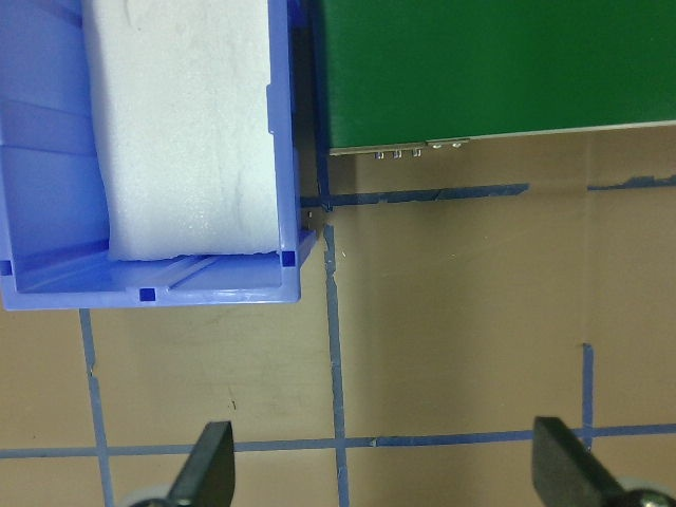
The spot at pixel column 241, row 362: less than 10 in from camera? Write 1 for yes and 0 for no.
0
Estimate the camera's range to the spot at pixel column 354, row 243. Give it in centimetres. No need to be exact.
46
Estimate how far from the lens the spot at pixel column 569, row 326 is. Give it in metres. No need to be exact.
0.46
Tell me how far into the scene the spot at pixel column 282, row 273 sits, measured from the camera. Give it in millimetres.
319
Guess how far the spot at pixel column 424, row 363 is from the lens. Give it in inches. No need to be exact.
19
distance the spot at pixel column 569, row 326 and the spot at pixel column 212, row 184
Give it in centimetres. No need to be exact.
35
